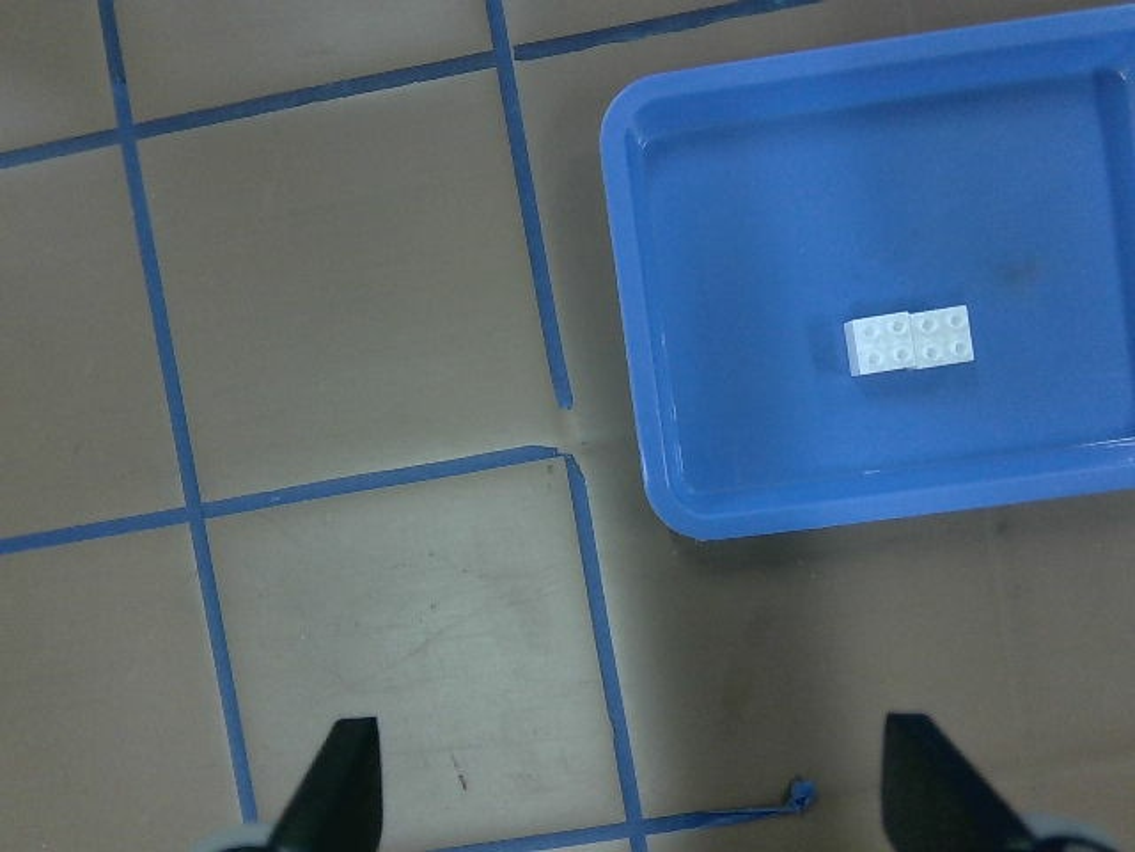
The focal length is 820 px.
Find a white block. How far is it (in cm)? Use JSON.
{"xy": [944, 341], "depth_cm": 47.0}
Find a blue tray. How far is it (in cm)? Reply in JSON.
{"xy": [802, 194], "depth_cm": 49.2}
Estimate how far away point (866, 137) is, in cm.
48.9
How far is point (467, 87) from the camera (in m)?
0.50
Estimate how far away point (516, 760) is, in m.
0.51
